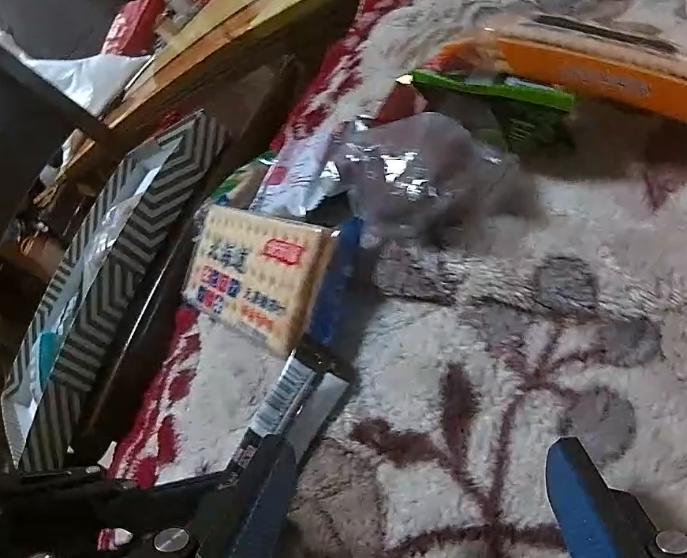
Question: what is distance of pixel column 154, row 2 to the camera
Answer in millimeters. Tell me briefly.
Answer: Pixel column 154, row 2 sits 1454 millimeters from the camera.

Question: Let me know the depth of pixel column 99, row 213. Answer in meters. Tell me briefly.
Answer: Pixel column 99, row 213 has a depth from the camera of 0.530 meters.

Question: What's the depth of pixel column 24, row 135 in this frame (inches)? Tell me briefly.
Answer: The camera is separated from pixel column 24, row 135 by 22.8 inches.

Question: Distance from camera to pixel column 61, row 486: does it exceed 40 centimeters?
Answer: No

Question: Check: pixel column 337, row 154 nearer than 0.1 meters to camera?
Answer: No

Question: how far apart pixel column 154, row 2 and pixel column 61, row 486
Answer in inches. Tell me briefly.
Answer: Pixel column 154, row 2 and pixel column 61, row 486 sit about 69.8 inches from each other.

